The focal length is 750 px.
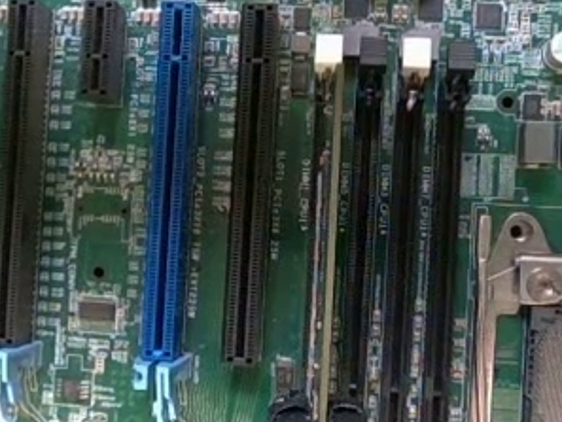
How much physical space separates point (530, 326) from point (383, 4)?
0.089 metres

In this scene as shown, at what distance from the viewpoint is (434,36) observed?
18.6 cm

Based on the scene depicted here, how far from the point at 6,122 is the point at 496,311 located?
134mm

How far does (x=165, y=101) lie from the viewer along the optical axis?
0.187 metres

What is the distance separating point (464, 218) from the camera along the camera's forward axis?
0.616 ft

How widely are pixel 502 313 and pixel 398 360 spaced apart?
0.092 feet

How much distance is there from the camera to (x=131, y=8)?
0.646ft

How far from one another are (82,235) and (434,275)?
3.60 inches

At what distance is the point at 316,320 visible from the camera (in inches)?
7.42

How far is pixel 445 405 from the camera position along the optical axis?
0.183 metres

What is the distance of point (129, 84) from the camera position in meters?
0.196

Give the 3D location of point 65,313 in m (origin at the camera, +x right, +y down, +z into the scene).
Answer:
(-0.057, 0.027, 0.195)

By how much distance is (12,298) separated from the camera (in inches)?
7.45

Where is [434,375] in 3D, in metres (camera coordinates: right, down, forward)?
(0.038, 0.041, 0.184)
